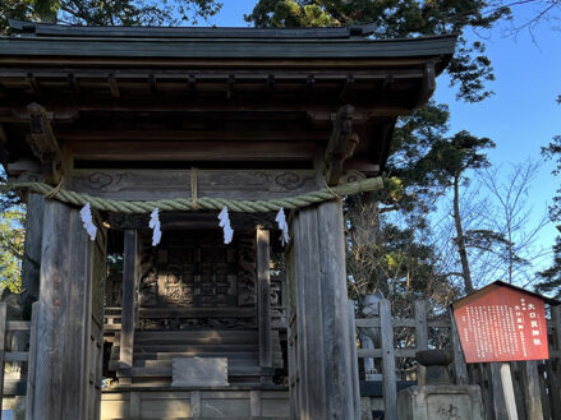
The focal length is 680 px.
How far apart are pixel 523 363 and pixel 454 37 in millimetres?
3228

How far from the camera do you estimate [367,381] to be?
398 inches

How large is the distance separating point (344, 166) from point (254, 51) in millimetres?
2026

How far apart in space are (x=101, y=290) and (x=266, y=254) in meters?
7.63

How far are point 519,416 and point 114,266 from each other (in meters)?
13.3

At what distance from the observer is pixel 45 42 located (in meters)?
6.30

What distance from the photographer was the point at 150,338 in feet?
49.9

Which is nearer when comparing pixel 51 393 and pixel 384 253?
pixel 51 393

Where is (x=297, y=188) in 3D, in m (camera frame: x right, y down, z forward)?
(0.17, -0.24, 7.63)

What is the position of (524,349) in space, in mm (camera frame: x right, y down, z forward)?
(1691, 977, 4844)

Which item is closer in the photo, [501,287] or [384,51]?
[501,287]

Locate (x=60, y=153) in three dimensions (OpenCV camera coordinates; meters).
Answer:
(-2.33, -0.60, 7.06)

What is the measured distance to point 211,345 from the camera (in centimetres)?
1514

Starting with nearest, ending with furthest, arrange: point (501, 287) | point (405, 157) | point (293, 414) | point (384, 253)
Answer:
point (501, 287) < point (293, 414) < point (384, 253) < point (405, 157)

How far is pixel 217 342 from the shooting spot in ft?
49.8

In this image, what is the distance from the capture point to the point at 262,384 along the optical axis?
12.4 metres

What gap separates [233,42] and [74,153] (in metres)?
2.17

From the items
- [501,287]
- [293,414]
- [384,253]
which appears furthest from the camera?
[384,253]

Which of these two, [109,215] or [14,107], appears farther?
[109,215]

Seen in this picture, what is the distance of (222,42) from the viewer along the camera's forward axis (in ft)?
21.8

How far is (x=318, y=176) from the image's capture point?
24.9 ft

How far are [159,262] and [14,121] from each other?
1016cm

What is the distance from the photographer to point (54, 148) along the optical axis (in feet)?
22.5
